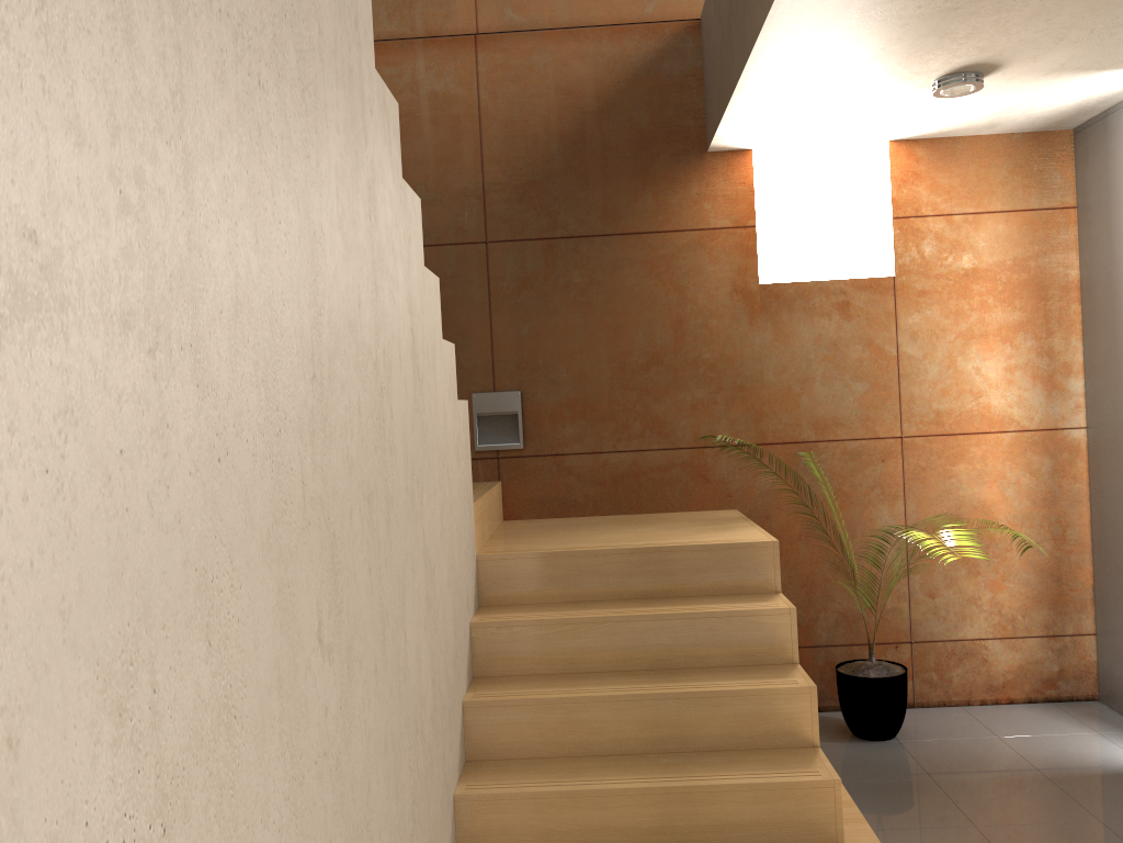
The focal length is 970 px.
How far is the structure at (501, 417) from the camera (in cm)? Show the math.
Endpoints: (498, 391), (498, 450)
Actual size ≈ 26.5 cm
Size in the image = 450 - 391 = 59 px
Depth = focal length · actual size / size in the image = 970 · 26.5 / 59 = 435.7 cm
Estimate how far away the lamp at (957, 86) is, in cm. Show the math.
Endpoints: (931, 88), (983, 81)
Actual size ≈ 18.8 cm
Size in the image = √((983 - 931)² + (88 - 81)²) = 52 px
Depth = focal length · actual size / size in the image = 970 · 18.8 / 52 = 350.7 cm
